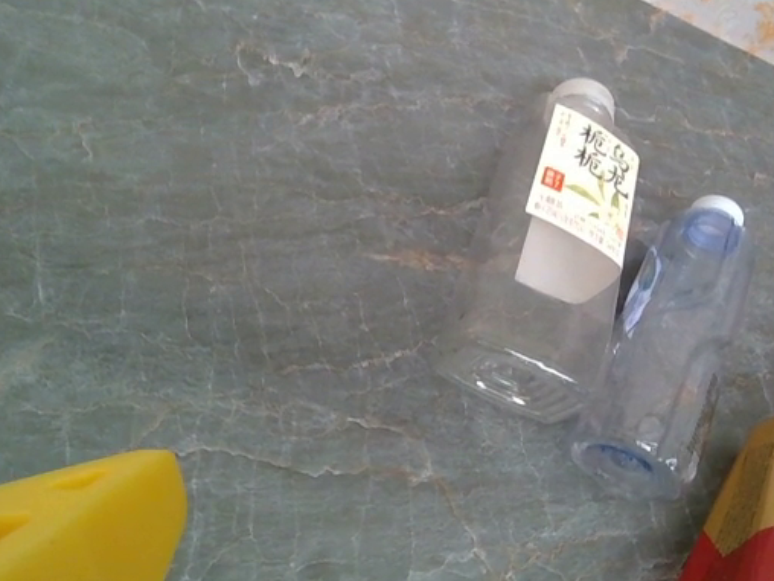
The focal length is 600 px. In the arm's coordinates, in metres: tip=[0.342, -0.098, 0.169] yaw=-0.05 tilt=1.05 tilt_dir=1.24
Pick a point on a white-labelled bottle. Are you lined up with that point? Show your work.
White-labelled bottle: pixel (559, 250)
Spot straight below the gripper: (296, 554)
Gap right in the picture ≈ 0.088 m
Gap up in the picture ≈ 0.122 m
Picture right, in the arm's axes = (cos(yaw), sin(yaw)) = (cos(-0.05), sin(-0.05)) = (0.999, -0.050)
Picture up, in the arm's axes = (-sin(yaw), cos(yaw)) = (0.050, 0.999)
Move = gap right * picture right + gap up * picture up = 0.088 * (0.999, -0.050) + 0.122 * (0.050, 0.999) = (0.094, 0.117) m
Target = tip + move = (0.342, -0.098) + (0.094, 0.117) = (0.436, 0.019) m
Length of the move = sqrt(0.094^2 + 0.117^2) = 0.150 m
Lined up (within 0.02 m)? 0.150 >= 0.02, so no
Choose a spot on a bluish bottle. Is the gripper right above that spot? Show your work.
Bluish bottle: pixel (671, 342)
Spot straight below the gripper: (296, 554)
Gap right in the picture ≈ 0.145 m
Gap up in the picture ≈ 0.087 m
Picture right, in the arm's axes = (cos(yaw), sin(yaw)) = (cos(-0.05), sin(-0.05)) = (0.999, -0.050)
Picture up, in the arm's axes = (-sin(yaw), cos(yaw)) = (0.050, 0.999)
Move = gap right * picture right + gap up * picture up = 0.145 * (0.999, -0.050) + 0.087 * (0.050, 0.999) = (0.149, 0.080) m
Target = tip + move = (0.342, -0.098) + (0.149, 0.080) = (0.491, -0.018) m
Length of the move = sqrt(0.149^2 + 0.080^2) = 0.169 m
Lined up (within 0.02 m)? 0.169 >= 0.02, so no
